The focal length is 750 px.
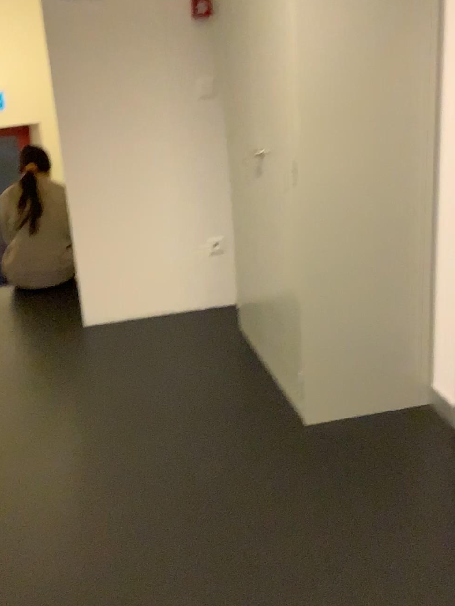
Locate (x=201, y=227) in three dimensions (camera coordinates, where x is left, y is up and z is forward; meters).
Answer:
(0.13, 0.40, 3.87)

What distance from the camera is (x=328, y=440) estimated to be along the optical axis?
2.72m

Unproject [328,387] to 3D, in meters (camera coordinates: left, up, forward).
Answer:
(-0.37, -0.31, 2.79)

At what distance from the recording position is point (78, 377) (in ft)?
10.9

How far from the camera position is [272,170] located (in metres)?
2.66

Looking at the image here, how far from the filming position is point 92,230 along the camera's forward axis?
3720 millimetres

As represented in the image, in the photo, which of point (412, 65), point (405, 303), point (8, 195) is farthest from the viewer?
point (8, 195)

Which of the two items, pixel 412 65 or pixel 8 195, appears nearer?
pixel 412 65

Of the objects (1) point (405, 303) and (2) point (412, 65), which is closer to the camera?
(2) point (412, 65)

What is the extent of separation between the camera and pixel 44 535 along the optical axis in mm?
2292

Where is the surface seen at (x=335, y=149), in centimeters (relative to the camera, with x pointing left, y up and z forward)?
(-36, 51, 248)

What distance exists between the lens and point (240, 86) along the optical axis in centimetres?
288

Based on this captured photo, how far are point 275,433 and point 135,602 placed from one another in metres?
0.94

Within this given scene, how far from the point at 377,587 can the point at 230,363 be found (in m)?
1.52

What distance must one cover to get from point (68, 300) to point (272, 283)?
189 cm

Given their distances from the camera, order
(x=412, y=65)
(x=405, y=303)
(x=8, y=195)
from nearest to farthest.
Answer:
(x=412, y=65) → (x=405, y=303) → (x=8, y=195)

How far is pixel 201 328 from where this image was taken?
383 centimetres

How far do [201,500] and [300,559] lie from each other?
0.42 m

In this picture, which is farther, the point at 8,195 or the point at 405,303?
the point at 8,195

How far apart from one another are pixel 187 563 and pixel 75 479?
24.0 inches

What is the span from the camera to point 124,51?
3.49 m

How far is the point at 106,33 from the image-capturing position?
135 inches

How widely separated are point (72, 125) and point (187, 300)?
3.56 feet
